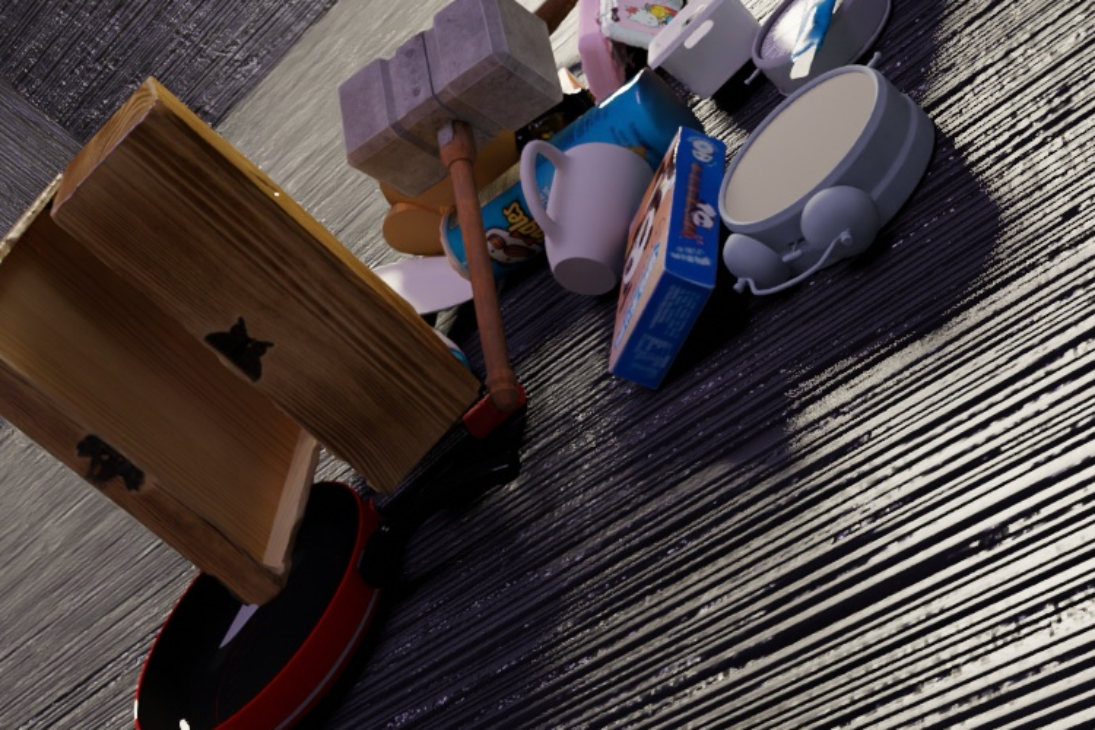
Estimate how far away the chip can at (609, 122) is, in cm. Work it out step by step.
Edge pixels: (452, 265), (678, 93)
Real size parallel to the image plane ≈ 21.7 cm
Size in pixels = √((678 − 452)² + (265 − 93)²) = 284 px
Focal length ≈ 1340 px
Distance from the camera = focal length × real size ÷ size in pixels = 1340 × 21.7 ÷ 284 = 102.4 cm
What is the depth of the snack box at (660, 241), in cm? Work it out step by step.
Edge pixels: (696, 130), (648, 388)
Real size parallel to the image plane ≈ 15.9 cm
Size in pixels = √((696 − 648)² + (388 − 130)²) = 262 px
Distance from the camera = focal length × real size ÷ size in pixels = 1340 × 15.9 ÷ 262 = 81.3 cm
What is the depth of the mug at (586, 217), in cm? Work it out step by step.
Edge pixels: (587, 142), (587, 295)
Real size parallel to the image plane ≈ 10.5 cm
Size in pixels = 295 − 142 = 153 px
Distance from the camera = focal length × real size ÷ size in pixels = 1340 × 10.5 ÷ 153 = 92.0 cm
